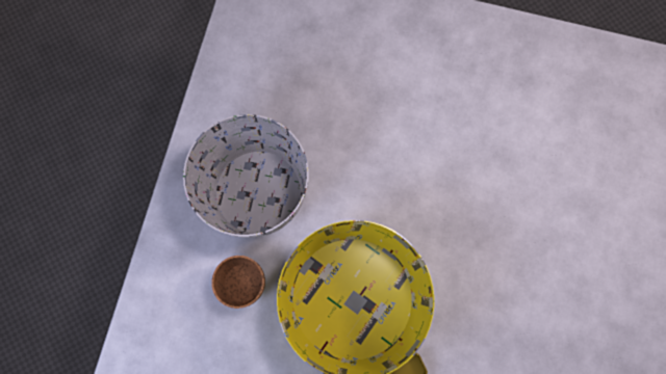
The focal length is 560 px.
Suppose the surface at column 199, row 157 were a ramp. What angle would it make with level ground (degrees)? 85
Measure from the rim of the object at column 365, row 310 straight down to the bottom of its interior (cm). 12.5
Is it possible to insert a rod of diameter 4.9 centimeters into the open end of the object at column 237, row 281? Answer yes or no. Yes
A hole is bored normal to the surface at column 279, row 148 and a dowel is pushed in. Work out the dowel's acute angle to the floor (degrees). 9
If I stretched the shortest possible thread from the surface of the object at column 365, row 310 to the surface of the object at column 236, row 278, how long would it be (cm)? 3.3
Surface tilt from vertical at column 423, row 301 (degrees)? 6
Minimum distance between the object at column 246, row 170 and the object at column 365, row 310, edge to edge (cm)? 3.6
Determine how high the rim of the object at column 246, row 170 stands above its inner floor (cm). 13.9
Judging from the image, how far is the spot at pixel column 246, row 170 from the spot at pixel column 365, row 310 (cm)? 30.7
